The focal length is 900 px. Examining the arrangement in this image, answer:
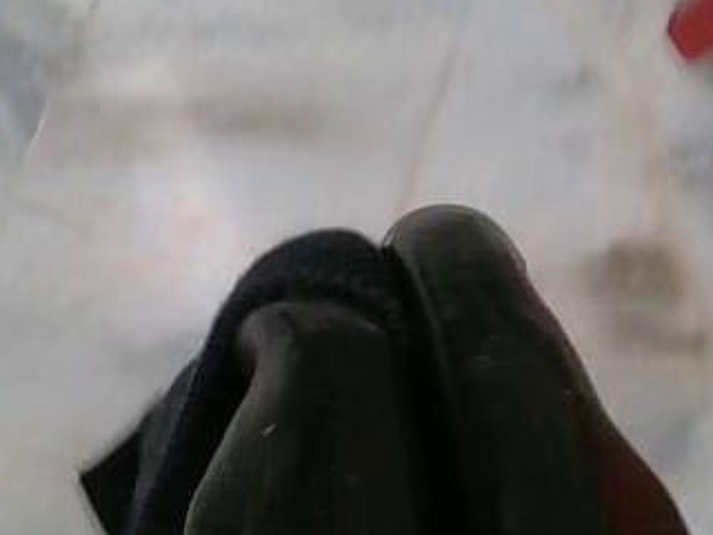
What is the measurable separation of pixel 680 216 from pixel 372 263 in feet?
2.646

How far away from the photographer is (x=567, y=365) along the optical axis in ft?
0.248

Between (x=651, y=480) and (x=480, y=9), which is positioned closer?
(x=651, y=480)

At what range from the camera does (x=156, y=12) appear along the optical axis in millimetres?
813

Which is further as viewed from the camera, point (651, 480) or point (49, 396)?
point (49, 396)

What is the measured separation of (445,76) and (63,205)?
14.14 inches

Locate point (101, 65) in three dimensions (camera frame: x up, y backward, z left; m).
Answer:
(0.179, -0.785, 0.226)

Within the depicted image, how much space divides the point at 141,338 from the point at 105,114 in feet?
0.673

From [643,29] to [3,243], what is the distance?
2.015 feet

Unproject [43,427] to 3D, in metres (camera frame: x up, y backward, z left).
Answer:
(-0.124, -0.672, 0.244)

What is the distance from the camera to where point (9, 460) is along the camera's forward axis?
2.169 feet

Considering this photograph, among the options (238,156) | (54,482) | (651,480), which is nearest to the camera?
(651,480)

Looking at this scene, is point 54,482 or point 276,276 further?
point 54,482

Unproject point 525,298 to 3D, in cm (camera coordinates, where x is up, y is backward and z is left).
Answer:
(-0.3, -8.3, -1.5)

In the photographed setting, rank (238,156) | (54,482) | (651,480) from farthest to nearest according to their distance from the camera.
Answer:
(238,156)
(54,482)
(651,480)

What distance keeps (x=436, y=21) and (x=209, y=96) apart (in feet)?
0.735

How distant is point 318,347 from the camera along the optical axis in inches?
2.81

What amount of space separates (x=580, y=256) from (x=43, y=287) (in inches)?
18.00

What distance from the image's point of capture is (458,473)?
6.3 cm

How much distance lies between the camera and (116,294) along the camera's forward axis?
715 millimetres

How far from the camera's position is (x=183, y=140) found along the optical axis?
0.771 m

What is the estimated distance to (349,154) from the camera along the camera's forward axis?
0.794 metres

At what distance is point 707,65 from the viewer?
892 mm
